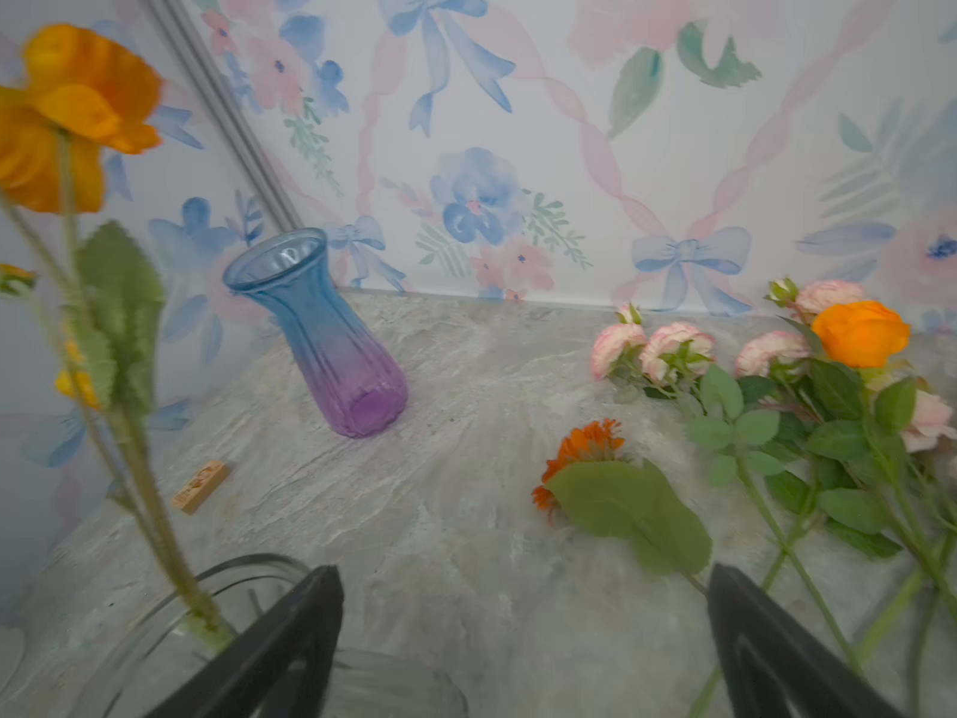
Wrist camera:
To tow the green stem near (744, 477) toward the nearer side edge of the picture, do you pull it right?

Yes

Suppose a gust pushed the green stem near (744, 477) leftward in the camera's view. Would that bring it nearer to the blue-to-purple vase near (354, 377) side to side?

Yes

